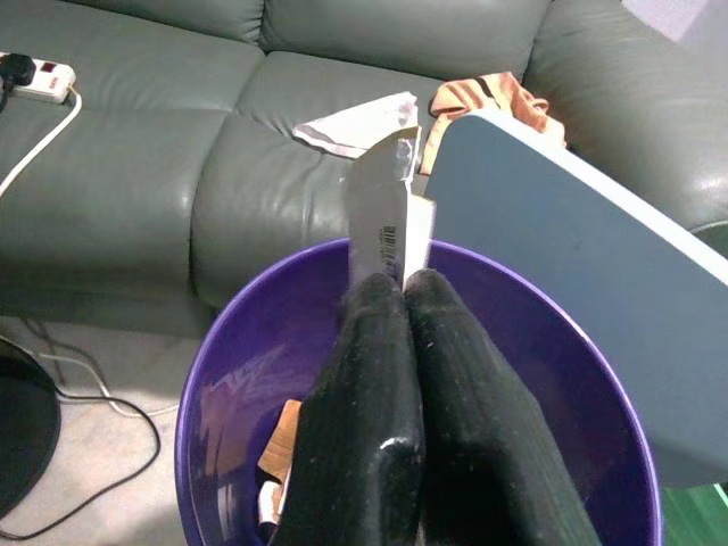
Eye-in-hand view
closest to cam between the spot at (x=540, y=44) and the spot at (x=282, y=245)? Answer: the spot at (x=282, y=245)
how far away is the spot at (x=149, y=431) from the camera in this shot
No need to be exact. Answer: It's roughly 31 in from the lens.
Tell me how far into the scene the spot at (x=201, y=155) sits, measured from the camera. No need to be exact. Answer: 24 in, roughly.
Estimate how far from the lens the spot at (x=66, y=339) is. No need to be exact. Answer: Looks like 34 in.
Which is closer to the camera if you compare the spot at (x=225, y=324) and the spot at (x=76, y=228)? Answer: It looks like the spot at (x=225, y=324) is nearer.
